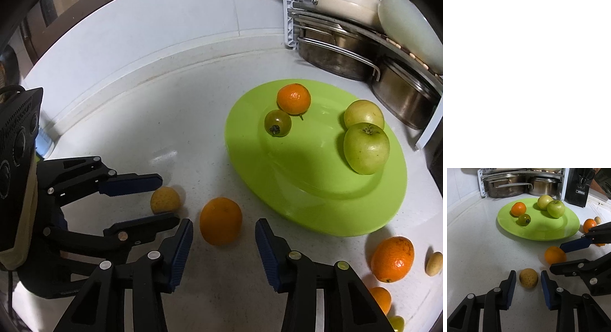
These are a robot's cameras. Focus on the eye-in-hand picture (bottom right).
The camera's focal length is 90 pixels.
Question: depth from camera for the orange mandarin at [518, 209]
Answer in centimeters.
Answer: 20.8 centimeters, roughly.

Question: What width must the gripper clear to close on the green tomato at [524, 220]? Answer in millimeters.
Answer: About 28 millimeters.

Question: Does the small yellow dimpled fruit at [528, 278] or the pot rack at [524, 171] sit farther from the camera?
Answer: The pot rack is more distant.

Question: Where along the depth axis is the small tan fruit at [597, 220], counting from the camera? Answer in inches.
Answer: Roughly 9.3 inches from the viewpoint.

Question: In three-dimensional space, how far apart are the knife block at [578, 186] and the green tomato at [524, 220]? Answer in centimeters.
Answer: Roughly 30.7 centimeters.

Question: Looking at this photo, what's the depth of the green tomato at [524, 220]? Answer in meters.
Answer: It's 0.189 meters away.

